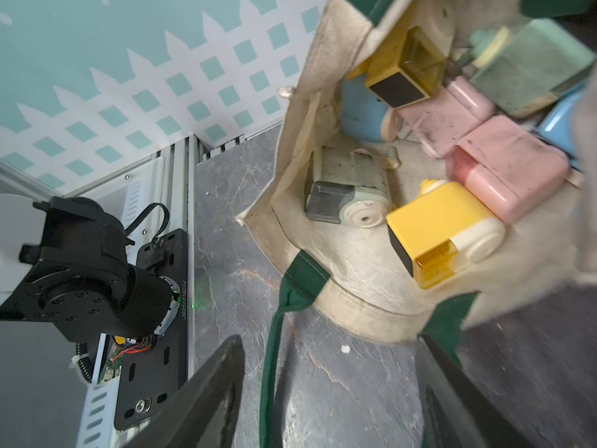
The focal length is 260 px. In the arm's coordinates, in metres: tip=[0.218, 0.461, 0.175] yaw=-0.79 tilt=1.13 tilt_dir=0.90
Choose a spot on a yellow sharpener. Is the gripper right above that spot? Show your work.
Yellow sharpener: at (447, 232)
Going straight down, the gripper lands at: (379, 395)
Offset right in the image ≈ 0.072 m
Offset up in the image ≈ 0.099 m
Image right, in the arm's axes = (cos(yaw), sin(yaw)) = (cos(-0.79), sin(-0.79)) = (0.704, -0.710)
Image up, in the arm's axes = (-sin(yaw), cos(yaw)) = (0.710, 0.704)
Move = offset right × image right + offset up × image up = 0.072 × (0.704, -0.710) + 0.099 × (0.710, 0.704) = (0.121, 0.019) m
Target = tip + move = (0.218, 0.461) + (0.121, 0.019) = (0.339, 0.480) m
Length of the move = √(0.121² + 0.019²) = 0.122 m
Lined up (within 0.02 m)? 0.122 ≥ 0.02, so no
